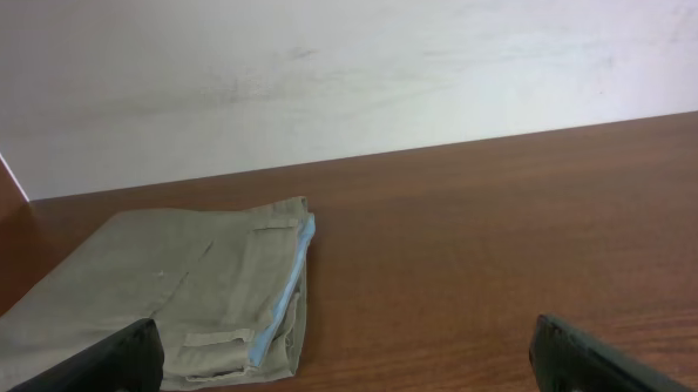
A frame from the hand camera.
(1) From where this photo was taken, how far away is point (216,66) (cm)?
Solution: I'd estimate 57.1 cm.
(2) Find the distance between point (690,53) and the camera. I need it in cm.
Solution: 56.9 cm from the camera.
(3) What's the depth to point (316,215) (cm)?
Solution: Point (316,215) sits about 49.0 cm away.
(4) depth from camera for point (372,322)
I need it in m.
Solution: That's 0.322 m.
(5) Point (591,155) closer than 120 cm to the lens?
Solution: Yes
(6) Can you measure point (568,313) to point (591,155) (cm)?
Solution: ~32.1 cm
